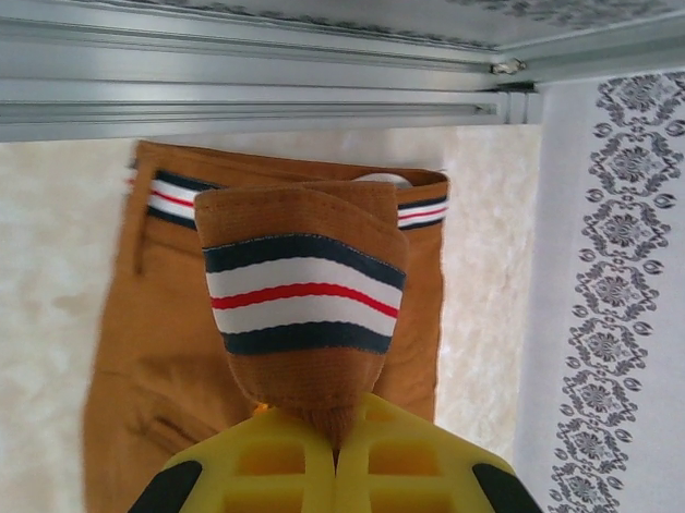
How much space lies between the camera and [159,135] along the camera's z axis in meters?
0.207

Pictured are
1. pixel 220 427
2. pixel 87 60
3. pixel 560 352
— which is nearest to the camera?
pixel 87 60

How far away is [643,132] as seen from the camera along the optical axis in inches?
14.50

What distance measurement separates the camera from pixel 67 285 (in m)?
0.193

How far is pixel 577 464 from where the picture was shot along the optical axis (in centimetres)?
48.0

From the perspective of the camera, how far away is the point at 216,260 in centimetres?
8.3

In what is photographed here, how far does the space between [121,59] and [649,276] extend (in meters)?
0.440

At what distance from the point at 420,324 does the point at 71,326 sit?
23.2 centimetres

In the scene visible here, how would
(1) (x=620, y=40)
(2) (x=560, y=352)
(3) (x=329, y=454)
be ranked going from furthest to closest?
(2) (x=560, y=352) > (1) (x=620, y=40) > (3) (x=329, y=454)

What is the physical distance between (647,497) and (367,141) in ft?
1.475

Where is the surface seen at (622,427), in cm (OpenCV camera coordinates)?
(28.3, 17.3, 43.3)

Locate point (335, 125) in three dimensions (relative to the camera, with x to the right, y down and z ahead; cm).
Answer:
(-0.4, -8.2, 27.0)

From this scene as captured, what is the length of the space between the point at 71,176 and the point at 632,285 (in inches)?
17.64

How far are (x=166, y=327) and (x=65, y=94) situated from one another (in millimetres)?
119

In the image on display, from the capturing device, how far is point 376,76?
0.997 feet

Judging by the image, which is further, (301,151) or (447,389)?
(447,389)

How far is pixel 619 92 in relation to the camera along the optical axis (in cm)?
37.6

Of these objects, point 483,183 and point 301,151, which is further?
point 483,183

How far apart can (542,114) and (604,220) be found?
11.9 centimetres

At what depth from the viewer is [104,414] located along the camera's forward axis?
0.213 metres

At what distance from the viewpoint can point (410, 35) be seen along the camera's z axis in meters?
0.338

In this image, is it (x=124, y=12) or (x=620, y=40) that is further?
(x=620, y=40)

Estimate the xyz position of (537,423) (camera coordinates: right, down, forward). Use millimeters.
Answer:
(228, 196, 502)
